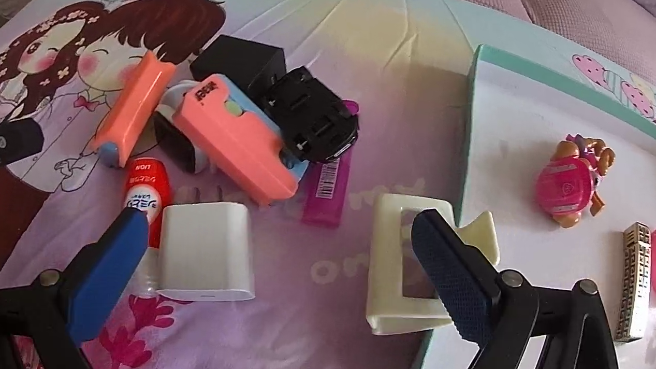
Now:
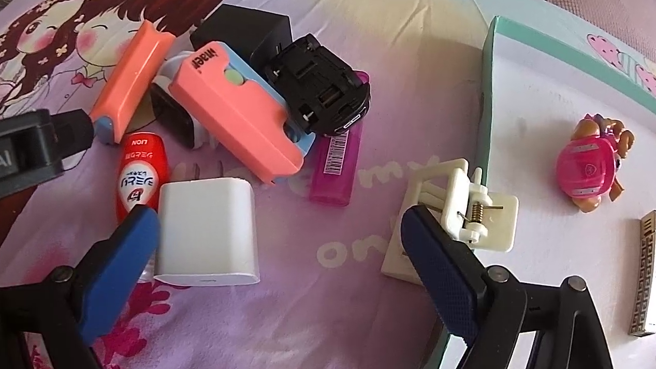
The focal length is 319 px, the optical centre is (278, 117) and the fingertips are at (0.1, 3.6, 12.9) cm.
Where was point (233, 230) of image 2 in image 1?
[231, 249]
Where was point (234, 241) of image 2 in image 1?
[232, 260]
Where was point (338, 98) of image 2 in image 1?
[330, 128]
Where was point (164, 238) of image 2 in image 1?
[166, 256]
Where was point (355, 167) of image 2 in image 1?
[345, 191]
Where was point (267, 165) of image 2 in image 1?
[264, 189]
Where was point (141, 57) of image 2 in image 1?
[145, 86]
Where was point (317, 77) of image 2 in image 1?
[309, 108]
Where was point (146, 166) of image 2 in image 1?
[150, 190]
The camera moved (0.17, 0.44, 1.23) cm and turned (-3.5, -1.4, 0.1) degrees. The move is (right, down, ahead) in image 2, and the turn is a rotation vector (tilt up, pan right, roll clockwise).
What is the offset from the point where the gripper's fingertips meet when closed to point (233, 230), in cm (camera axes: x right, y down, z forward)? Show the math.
In image 1: (231, 249)
Lens distortion: too large to triangulate
Depth by eye ≈ 11.7 cm
Right of the camera ≈ -1.7 cm
Down from the camera ≈ 4.3 cm
Offset = (right, down, depth) - fingertips = (-1.7, 4.3, 11.7) - (0.1, 3.6, 12.9) = (-1.8, 0.7, -1.2) cm
Would closing now pinch that exact spot? yes
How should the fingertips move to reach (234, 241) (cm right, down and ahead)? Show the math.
In image 1: (232, 260)
Lens distortion: too large to triangulate
Depth by eye ≈ 11.4 cm
Right of the camera ≈ -1.6 cm
Down from the camera ≈ 4.7 cm
Offset = (right, down, depth) - fingertips = (-1.6, 4.7, 11.4) - (0.1, 3.6, 12.9) = (-1.7, 1.1, -1.5) cm
Would closing now pinch that exact spot? yes
